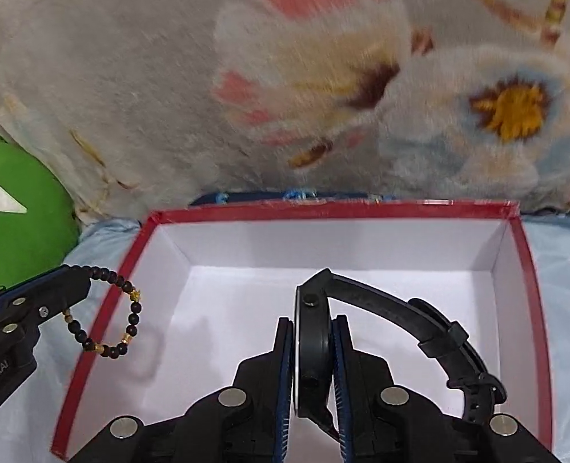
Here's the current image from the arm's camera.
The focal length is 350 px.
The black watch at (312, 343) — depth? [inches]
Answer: 4.0
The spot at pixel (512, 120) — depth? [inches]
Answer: 9.5
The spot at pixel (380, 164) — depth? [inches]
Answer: 13.4
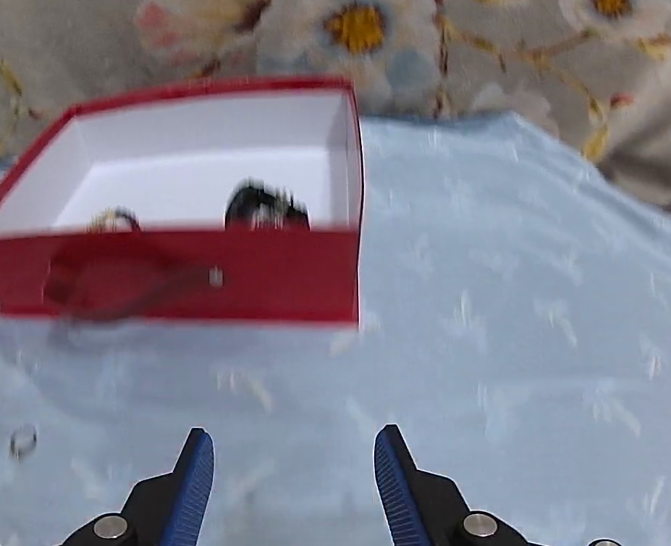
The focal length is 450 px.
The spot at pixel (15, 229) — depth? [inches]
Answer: 13.9
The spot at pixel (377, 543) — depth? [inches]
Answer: 8.0
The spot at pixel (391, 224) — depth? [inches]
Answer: 16.9
